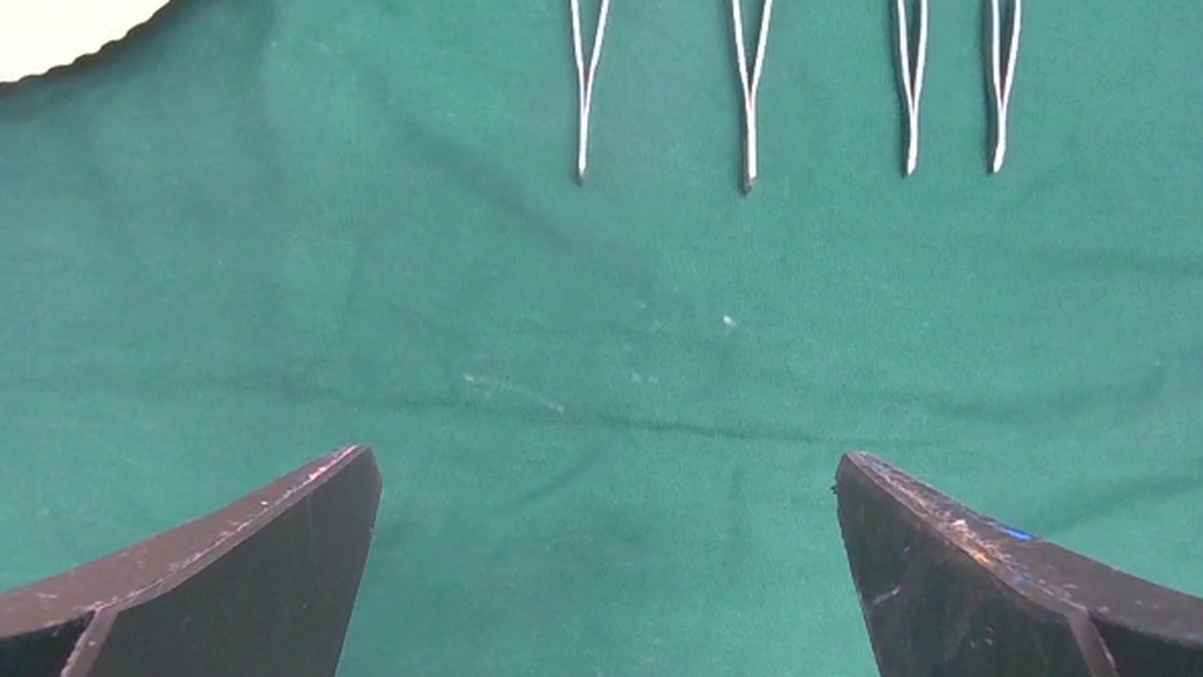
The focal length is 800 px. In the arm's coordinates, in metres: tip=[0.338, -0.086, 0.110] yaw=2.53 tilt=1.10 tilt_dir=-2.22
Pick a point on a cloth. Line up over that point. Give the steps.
Cloth: at (291, 226)
Spot straight below the gripper: (583, 502)
Error right in the image ~ -0.091 m
Error up in the image ~ 0.081 m
Image right, in the arm's axes = (cos(yaw), sin(yaw)) = (cos(2.53), sin(2.53)) = (-0.819, 0.574)
Image up, in the arm's axes = (-sin(yaw), cos(yaw)) = (-0.574, -0.819)
Move = error right * image right + error up * image up = -0.091 * (-0.819, 0.574) + 0.081 * (-0.574, -0.819) = (0.028, -0.119) m
Target = tip + move = (0.338, -0.086) + (0.028, -0.119) = (0.366, -0.205) m
Length of the move = sqrt(0.028**2 + (-0.119)**2) = 0.122 m
Lined up to begin with (within 0.02 m)? 0.122 >= 0.02, so no
